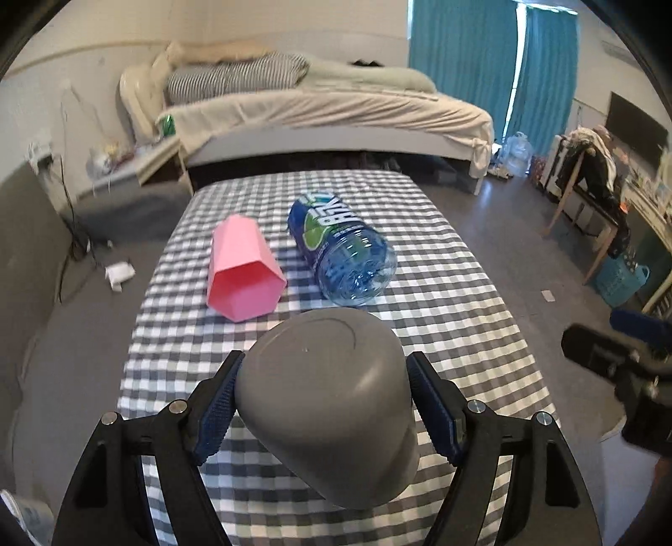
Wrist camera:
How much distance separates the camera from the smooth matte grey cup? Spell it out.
Seven centimetres
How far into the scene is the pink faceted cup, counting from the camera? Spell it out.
Nineteen centimetres
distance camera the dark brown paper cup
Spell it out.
Not in frame
